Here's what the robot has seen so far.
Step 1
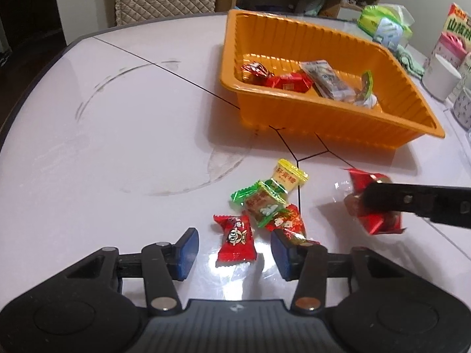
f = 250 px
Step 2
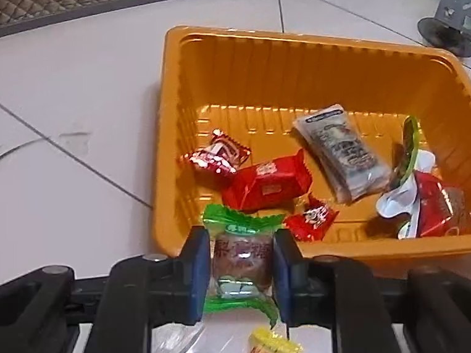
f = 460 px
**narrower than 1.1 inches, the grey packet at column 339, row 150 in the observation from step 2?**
no

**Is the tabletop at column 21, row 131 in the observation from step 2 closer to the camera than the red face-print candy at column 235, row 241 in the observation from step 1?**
no

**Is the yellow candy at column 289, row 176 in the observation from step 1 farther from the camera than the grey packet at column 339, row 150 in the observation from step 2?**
no

